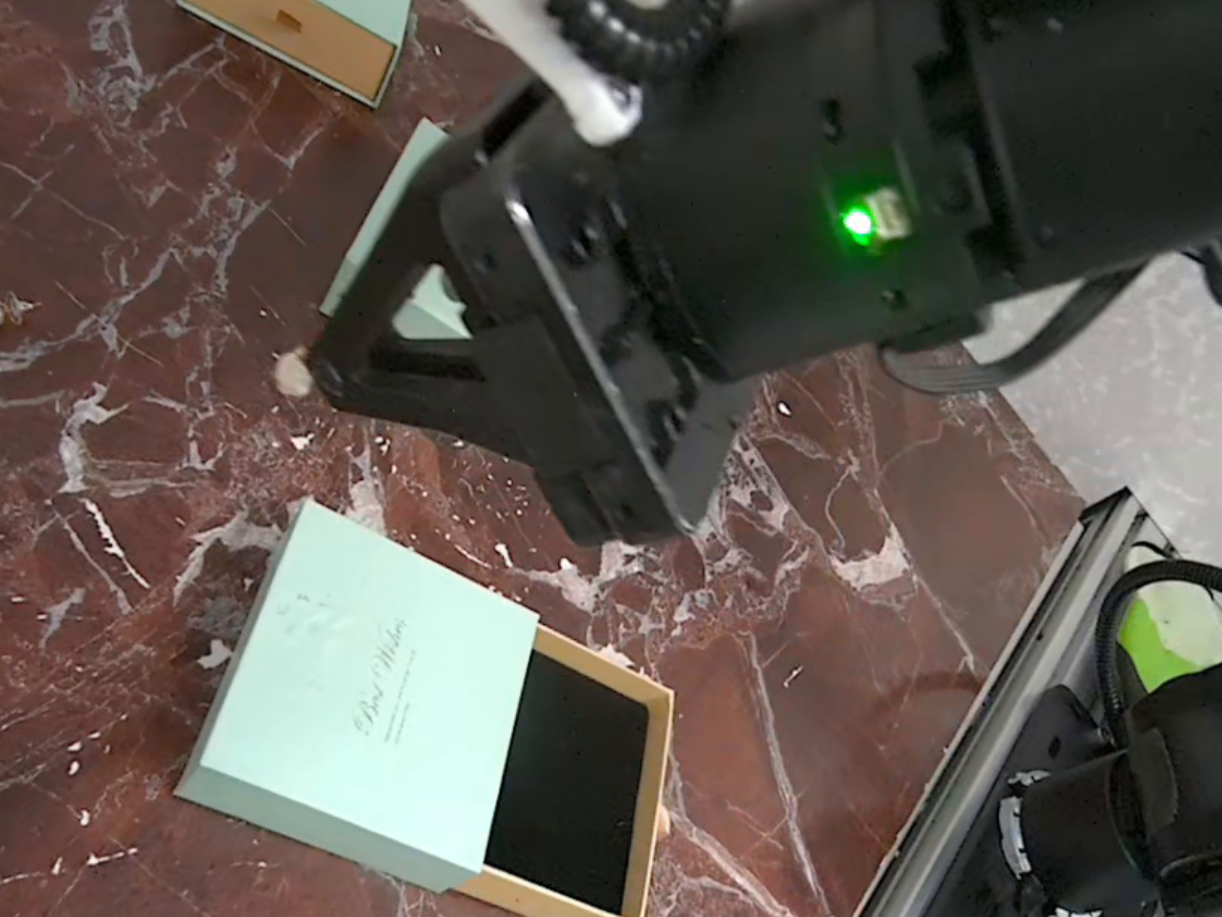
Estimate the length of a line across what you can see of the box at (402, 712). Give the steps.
Physical size ≈ 16.2 cm
Edge pixels: (240, 646), (658, 818)
Size in pixels = √((658 − 240)² + (818 − 646)²) = 452 px
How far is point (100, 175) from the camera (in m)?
0.388
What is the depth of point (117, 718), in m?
0.316
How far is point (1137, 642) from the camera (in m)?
0.607
